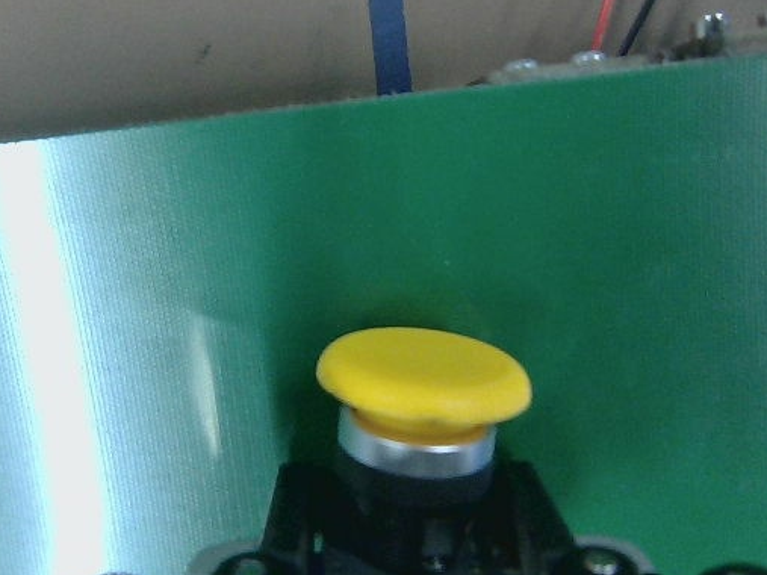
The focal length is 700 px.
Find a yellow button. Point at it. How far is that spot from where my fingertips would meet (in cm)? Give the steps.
Where the fingertips would meet: at (404, 504), depth ≈ 16.0 cm
Yellow button: at (418, 386), depth ≈ 12.5 cm
Ahead = object depth − fingertip depth = 12.5 − 16.0 = -3.5 cm
Right of the fingertips ≈ 0.0 cm
Down from the fingertips ≈ -3.4 cm
Straight-line distance = √(ahead² + right² + down²) = √((-3.5)² + 0.0² + (-3.4)²) = 4.9 cm
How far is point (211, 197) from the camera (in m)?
0.147
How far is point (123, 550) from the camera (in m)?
0.157
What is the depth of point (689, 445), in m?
0.155
